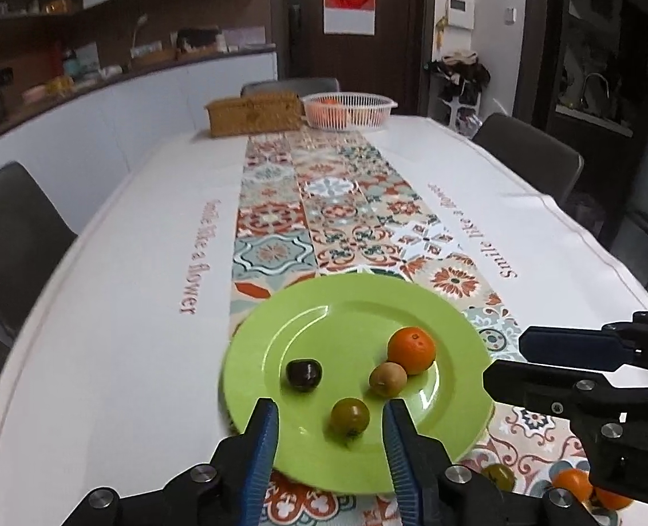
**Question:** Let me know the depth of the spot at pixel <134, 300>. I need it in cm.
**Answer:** Roughly 36.4 centimeters.

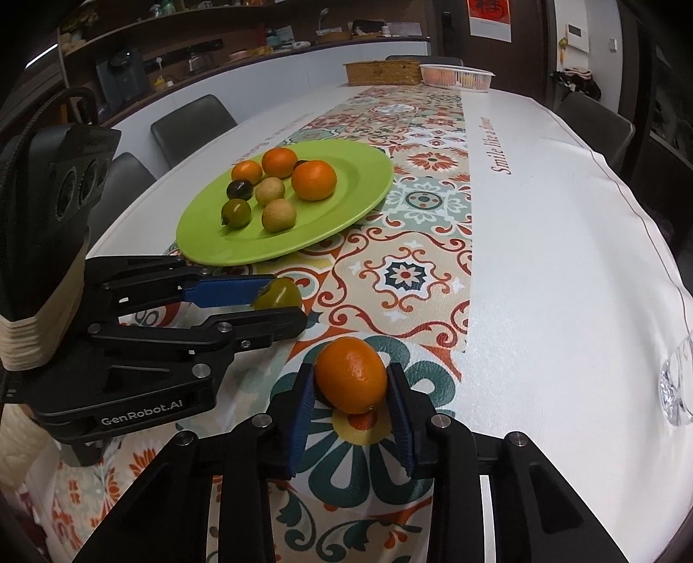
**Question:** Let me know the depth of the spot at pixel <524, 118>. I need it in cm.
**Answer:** Roughly 40.3 centimeters.

